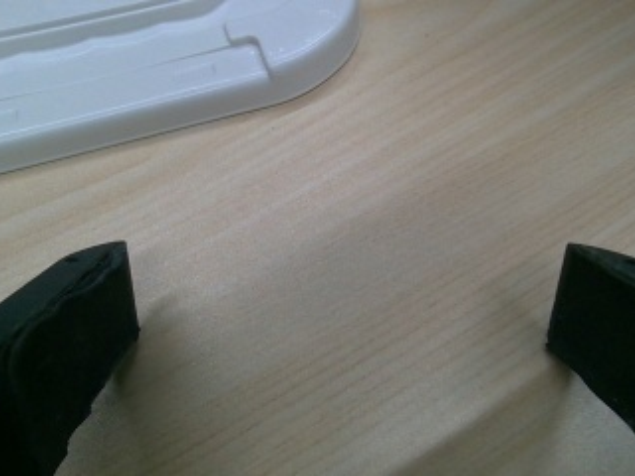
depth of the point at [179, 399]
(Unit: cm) Somewhere near 9.3 cm.
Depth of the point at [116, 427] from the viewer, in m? I'd estimate 0.090 m.
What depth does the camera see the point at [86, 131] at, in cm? It's roughly 11.5 cm from the lens.
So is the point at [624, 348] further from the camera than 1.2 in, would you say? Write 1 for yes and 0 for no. 1
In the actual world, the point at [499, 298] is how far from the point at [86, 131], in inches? Straight line: 4.5 in.
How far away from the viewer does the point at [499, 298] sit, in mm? Roughly 105 mm.
